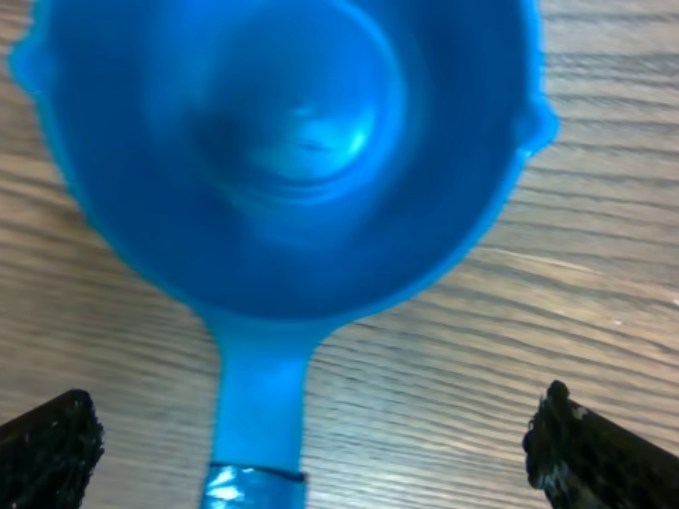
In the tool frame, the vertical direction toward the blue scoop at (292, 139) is up.
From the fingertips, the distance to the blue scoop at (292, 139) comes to 2.9 in.
